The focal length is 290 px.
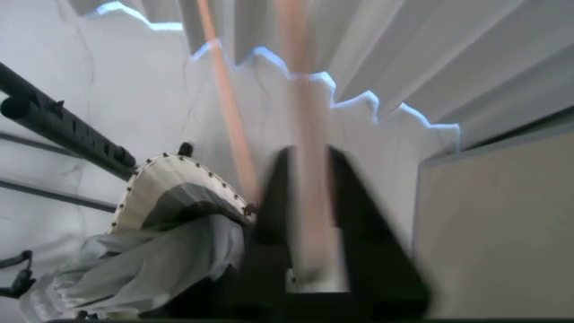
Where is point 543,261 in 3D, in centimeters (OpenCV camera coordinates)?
(60.9, 23.3, 67.2)

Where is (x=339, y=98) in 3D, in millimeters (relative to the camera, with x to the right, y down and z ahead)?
(213, -249, 1134)

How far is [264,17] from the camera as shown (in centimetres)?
92.8

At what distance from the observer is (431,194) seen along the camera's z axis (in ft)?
3.496

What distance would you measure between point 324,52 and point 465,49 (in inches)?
17.14

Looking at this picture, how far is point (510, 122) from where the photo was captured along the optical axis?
0.961 meters

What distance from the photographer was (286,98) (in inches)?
44.94

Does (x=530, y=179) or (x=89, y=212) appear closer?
(x=530, y=179)

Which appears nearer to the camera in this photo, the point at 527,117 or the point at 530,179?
the point at 530,179

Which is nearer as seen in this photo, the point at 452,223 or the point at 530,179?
the point at 530,179

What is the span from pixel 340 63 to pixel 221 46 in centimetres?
45.6

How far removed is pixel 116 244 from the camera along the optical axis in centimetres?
51.4

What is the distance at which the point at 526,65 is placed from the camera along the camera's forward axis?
74.7 cm

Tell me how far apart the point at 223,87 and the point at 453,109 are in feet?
2.772

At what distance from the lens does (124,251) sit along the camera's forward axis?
52.0 cm

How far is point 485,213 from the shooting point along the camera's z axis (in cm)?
84.5

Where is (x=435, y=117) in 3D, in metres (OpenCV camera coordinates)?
(0.592, -0.177, 1.134)

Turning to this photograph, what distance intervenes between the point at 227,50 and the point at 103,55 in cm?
45.4

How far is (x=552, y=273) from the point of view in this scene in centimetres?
64.9

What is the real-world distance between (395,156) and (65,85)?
1.251 metres

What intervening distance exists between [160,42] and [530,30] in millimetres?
1149
